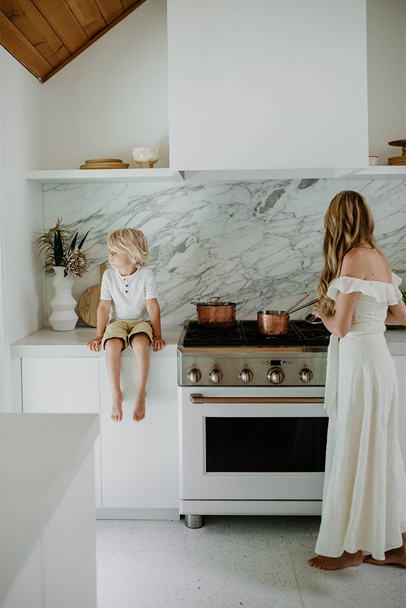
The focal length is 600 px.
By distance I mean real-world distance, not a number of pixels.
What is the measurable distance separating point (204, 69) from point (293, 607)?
2.30 metres

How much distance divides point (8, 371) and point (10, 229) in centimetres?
68

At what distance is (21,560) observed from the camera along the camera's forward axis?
2.51ft

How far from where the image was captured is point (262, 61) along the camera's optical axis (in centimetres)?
277

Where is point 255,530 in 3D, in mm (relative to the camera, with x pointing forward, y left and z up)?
(2824, -249, -1064)

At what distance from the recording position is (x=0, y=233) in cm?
269

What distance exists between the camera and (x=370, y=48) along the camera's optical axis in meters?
3.29

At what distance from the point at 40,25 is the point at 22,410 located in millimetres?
1793

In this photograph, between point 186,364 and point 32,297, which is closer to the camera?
point 186,364

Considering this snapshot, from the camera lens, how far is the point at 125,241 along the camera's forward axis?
9.65 ft

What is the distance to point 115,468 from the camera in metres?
2.87

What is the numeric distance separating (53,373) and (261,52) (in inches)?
70.2

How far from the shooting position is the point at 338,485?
2.42 metres

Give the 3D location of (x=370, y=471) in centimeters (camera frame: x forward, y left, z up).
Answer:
(240, -67, -67)

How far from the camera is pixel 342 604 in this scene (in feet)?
7.30

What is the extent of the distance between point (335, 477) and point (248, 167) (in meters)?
1.43

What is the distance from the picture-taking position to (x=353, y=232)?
242 centimetres

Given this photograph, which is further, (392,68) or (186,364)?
(392,68)

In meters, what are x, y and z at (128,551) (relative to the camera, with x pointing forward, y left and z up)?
(2.64, 0.33, -1.09)

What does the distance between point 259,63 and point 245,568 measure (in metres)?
2.23

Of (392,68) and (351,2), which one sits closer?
(351,2)
